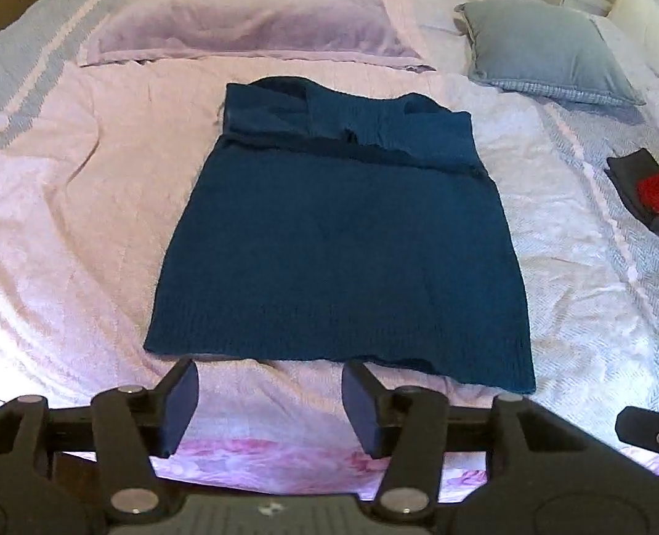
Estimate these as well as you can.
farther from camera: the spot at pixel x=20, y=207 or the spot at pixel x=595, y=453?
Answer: The spot at pixel x=20, y=207
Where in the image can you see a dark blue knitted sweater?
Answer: x=340, y=247
